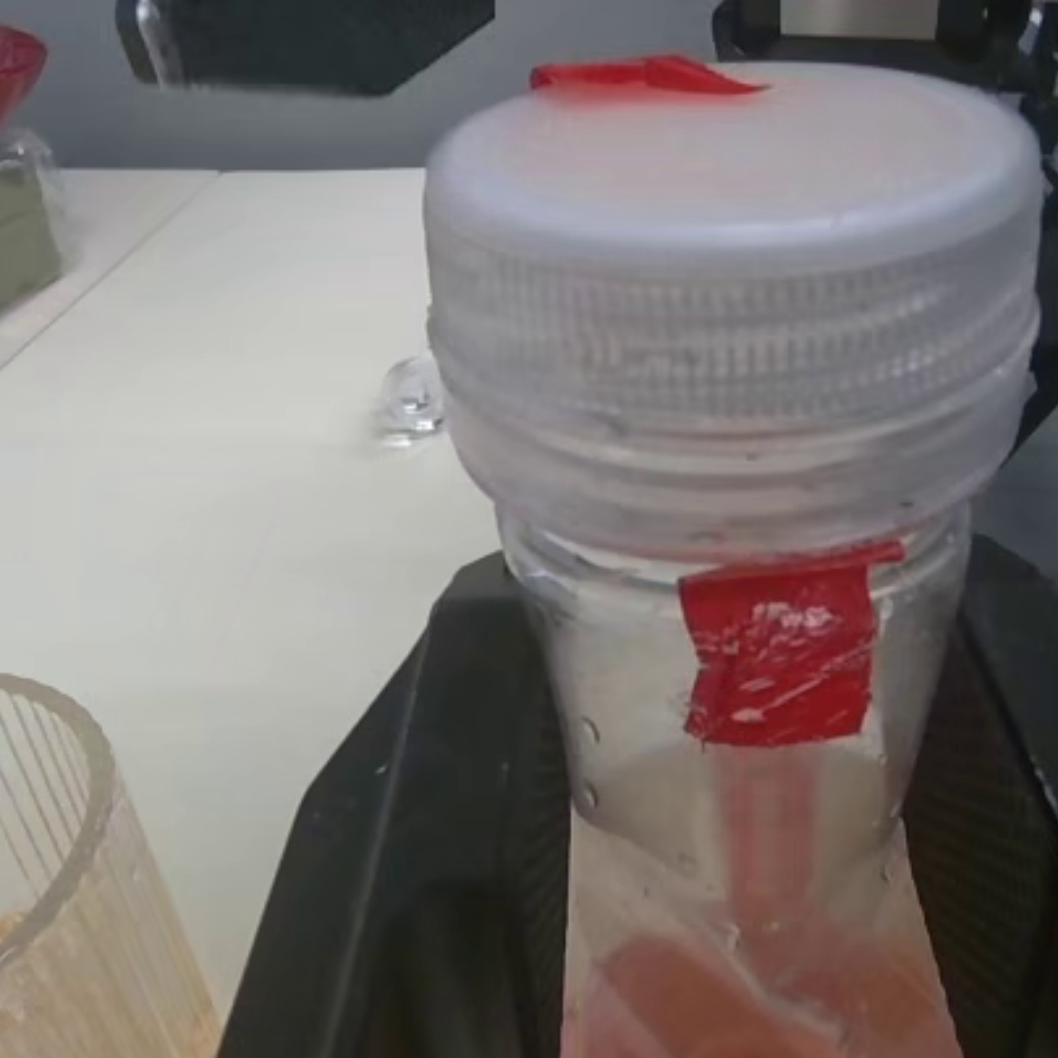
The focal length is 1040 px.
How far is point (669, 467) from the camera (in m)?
0.06
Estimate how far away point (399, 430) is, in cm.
41.7
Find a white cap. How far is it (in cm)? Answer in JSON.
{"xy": [624, 349], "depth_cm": 5.3}
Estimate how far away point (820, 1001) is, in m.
0.08
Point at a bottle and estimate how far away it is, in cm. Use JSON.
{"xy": [758, 540], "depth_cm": 5.7}
